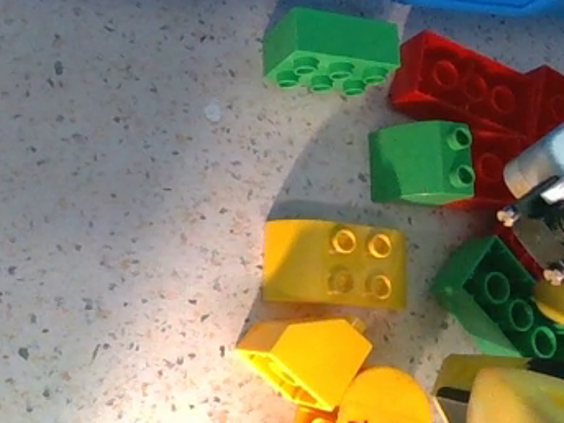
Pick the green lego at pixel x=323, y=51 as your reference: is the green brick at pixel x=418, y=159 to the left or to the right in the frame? right
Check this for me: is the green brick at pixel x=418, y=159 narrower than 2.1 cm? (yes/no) no
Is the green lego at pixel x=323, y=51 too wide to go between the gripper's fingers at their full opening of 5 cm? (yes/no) no
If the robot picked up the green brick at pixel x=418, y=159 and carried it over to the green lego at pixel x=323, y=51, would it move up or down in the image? up
